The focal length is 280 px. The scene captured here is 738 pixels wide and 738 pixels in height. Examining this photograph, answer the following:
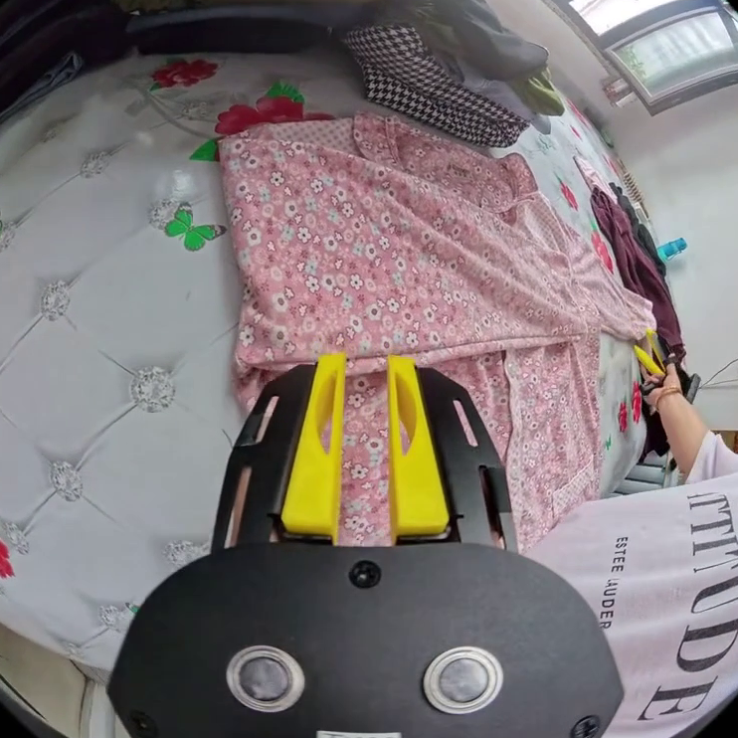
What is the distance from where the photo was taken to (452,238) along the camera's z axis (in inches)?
10.01

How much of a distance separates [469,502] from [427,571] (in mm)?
24

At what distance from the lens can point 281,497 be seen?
0.067 metres

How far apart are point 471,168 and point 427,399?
34.5 centimetres

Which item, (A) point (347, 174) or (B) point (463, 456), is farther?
(A) point (347, 174)

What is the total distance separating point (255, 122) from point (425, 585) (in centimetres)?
33.7

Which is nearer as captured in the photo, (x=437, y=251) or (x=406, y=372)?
(x=406, y=372)

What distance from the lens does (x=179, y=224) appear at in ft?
0.556

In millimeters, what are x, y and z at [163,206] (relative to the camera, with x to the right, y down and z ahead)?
(-163, -126, 163)

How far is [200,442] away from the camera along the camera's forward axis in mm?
172

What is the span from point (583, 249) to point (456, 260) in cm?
39.8

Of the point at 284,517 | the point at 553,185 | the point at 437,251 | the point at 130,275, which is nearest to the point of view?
the point at 284,517

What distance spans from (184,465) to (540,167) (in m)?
0.705

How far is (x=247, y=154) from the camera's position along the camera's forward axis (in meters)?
0.171

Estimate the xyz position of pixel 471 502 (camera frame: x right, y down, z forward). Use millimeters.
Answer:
(27, 35, 66)

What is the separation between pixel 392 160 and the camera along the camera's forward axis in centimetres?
23.5

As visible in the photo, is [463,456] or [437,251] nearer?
[463,456]

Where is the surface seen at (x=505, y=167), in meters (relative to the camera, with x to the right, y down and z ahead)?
(0.198, -0.290, 0.314)

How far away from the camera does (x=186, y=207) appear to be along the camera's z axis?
0.171 metres

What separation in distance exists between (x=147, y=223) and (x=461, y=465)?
25.5 cm

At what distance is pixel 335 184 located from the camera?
20.7 centimetres

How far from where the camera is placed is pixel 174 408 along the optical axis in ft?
0.543

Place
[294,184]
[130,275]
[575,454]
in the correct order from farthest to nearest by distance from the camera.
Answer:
[575,454] > [294,184] > [130,275]
